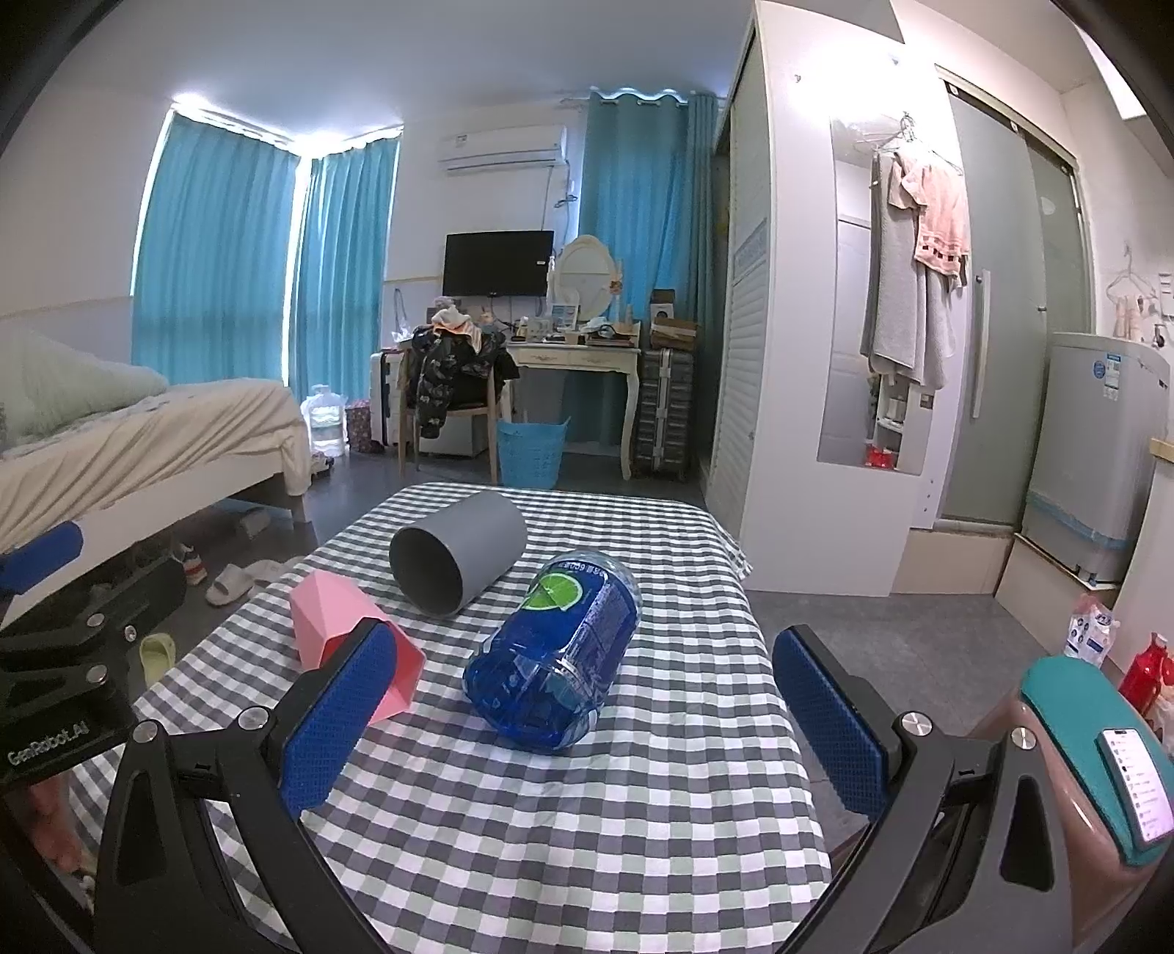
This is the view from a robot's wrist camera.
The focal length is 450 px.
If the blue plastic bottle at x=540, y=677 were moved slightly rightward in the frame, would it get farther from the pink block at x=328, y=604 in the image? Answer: yes
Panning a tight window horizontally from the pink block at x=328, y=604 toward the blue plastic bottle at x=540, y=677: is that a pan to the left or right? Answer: right
